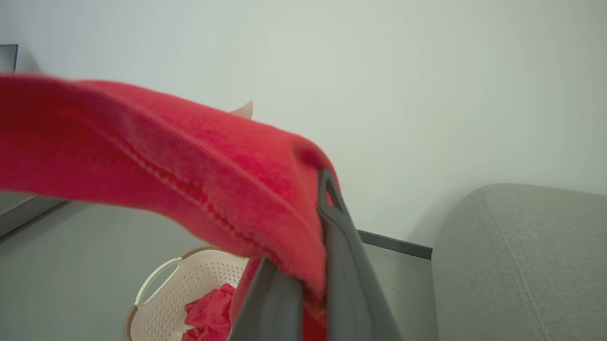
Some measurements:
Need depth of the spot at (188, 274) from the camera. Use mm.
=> Roughly 520 millimeters.
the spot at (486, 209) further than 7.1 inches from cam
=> yes
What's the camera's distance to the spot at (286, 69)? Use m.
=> Close to 0.535 meters.
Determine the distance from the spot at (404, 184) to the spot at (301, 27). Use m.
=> They're about 0.426 meters apart.
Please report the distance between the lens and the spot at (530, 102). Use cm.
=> Approximately 40.2 centimeters.
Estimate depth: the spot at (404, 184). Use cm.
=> Its depth is about 57.9 centimeters.
